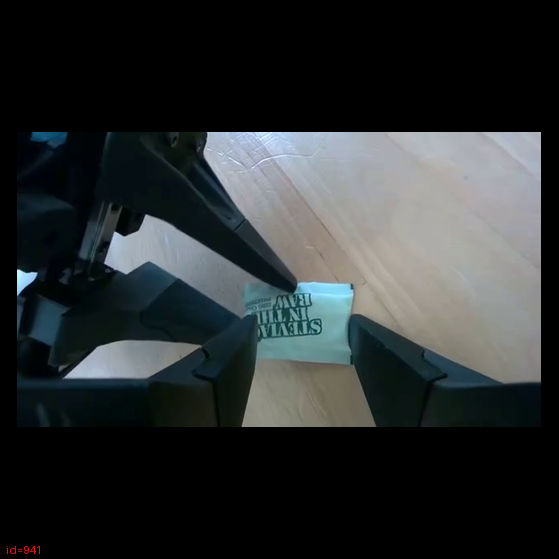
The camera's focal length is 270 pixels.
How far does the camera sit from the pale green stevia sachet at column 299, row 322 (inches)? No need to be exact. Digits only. 4
